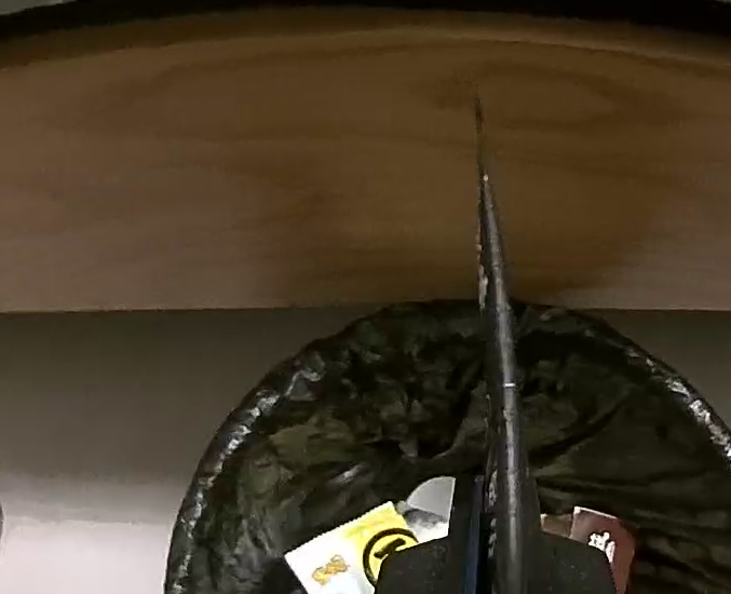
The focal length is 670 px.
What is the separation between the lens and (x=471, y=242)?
10.21 inches

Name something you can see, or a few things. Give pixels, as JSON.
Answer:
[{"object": "black wrapper", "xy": [502, 451]}]

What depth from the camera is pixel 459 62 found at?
0.570 ft

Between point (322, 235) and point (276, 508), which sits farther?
point (276, 508)

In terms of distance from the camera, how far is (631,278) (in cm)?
27.9

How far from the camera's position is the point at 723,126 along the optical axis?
185mm

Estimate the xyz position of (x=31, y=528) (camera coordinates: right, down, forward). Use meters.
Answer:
(-0.307, 0.196, 0.515)

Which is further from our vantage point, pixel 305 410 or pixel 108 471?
pixel 108 471

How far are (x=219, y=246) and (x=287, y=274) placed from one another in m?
0.035

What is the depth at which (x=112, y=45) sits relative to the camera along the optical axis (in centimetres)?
16.9

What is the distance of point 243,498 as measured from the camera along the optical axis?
29.9cm

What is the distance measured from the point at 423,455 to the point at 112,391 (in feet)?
1.075

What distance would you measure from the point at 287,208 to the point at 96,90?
0.085 meters

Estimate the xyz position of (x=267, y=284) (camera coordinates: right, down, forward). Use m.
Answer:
(-0.044, -0.006, 0.294)

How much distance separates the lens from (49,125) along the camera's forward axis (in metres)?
0.196

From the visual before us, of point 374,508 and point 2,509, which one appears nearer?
point 374,508

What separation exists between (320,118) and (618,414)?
215 millimetres

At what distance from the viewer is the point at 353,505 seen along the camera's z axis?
15.04 inches
